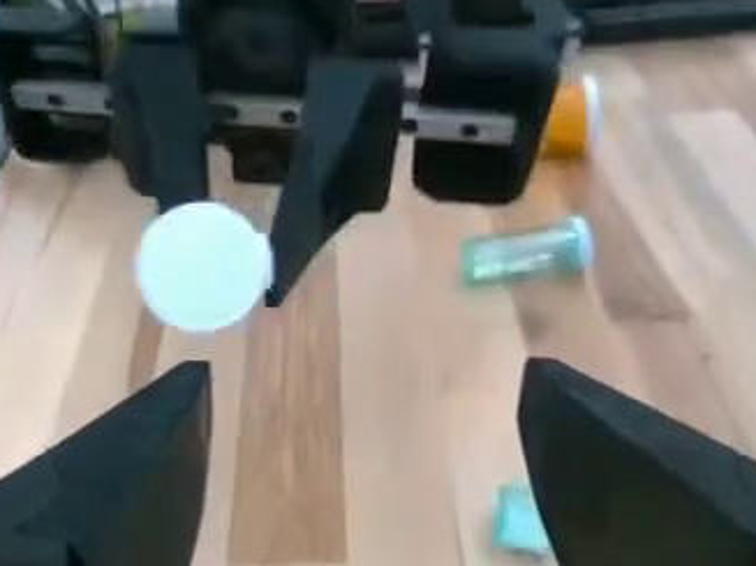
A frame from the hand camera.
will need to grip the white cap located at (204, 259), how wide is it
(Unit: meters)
Roughly 0.026m
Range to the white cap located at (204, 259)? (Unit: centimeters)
Roughly 15.1cm
